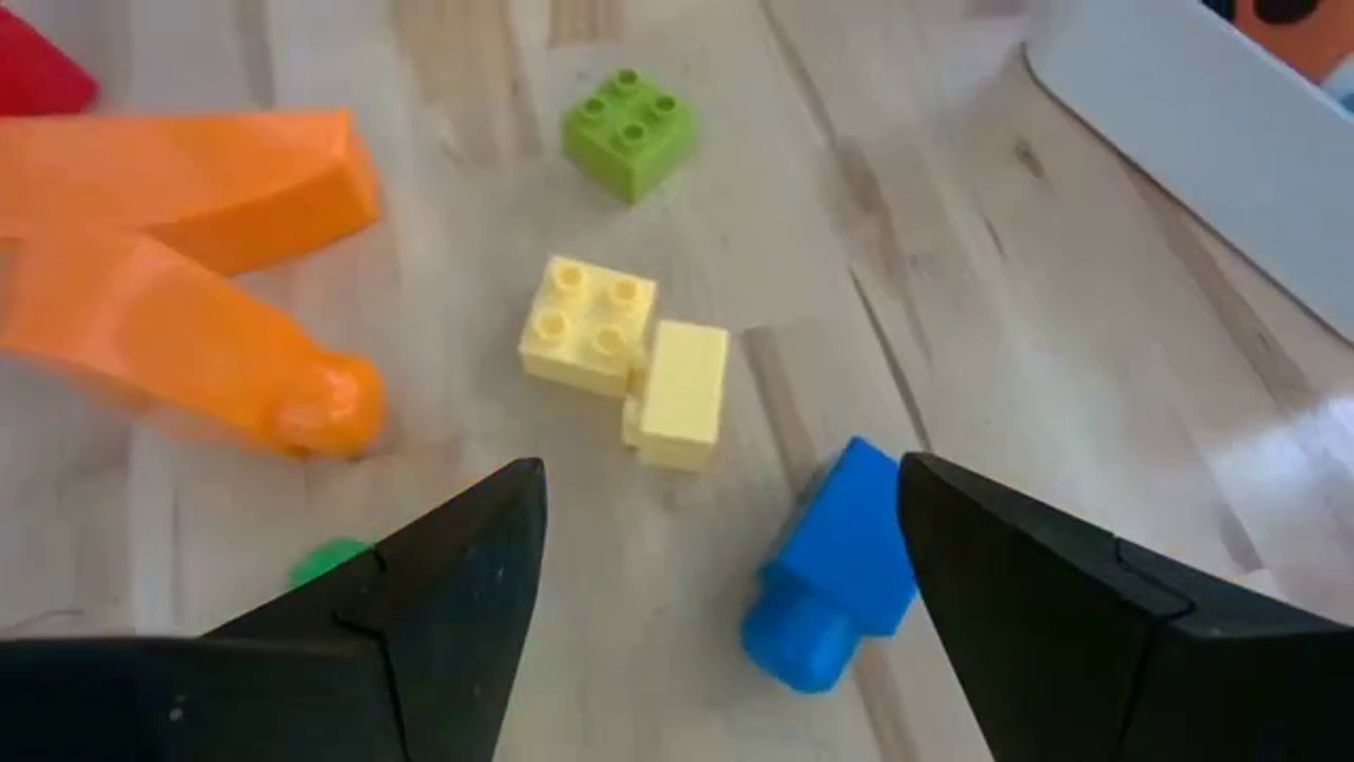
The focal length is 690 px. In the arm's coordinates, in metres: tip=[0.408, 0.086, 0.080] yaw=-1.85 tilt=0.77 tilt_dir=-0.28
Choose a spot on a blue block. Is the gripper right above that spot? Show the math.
Blue block: pixel (834, 561)
Going straight down, the gripper lands at: (710, 572)
Error right in the picture ≈ 0.027 m
Error up in the picture ≈ -0.001 m
Picture right, in the arm's axes = (cos(yaw), sin(yaw)) = (cos(-1.85), sin(-1.85)) = (-0.276, -0.961)
Picture up, in the arm's axes = (-sin(yaw), cos(yaw)) = (0.961, -0.276)
Move = error right × picture right + error up × picture up = 0.027 × (-0.276, -0.961) + (-0.001) × (0.961, -0.276) = (-0.008, -0.026) m
Goal = tip + move = (0.408, 0.086) + (-0.008, -0.026) = (0.400, 0.060) m
Distance to move = √((-0.008)² + (-0.026)²) = 0.027 m
Lined up (within 0.02 m)? 0.027 ≥ 0.02, so no
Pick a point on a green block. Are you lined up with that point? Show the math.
Green block: pixel (631, 128)
Going straight down, the gripper lands at: (710, 572)
Error right in the picture ≈ -0.024 m
Error up in the picture ≈ 0.132 m
Picture right, in the arm's axes = (cos(yaw), sin(yaw)) = (cos(-1.85), sin(-1.85)) = (-0.276, -0.961)
Picture up, in the arm's axes = (-sin(yaw), cos(yaw)) = (0.961, -0.276)
Move = error right × picture right + error up × picture up = -0.024 × (-0.276, -0.961) + 0.132 × (0.961, -0.276) = (0.133, -0.013) m
Goal = tip + move = (0.408, 0.086) + (0.133, -0.013) = (0.541, 0.073) m
Distance to move = √(0.133² + (-0.013)²) = 0.134 m
Lined up (within 0.02 m)? 0.134 ≥ 0.02, so no
